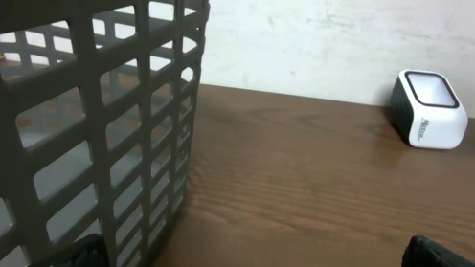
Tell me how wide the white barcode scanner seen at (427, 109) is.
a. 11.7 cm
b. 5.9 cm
a

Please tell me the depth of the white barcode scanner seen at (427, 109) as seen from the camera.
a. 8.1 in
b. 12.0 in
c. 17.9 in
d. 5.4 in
c

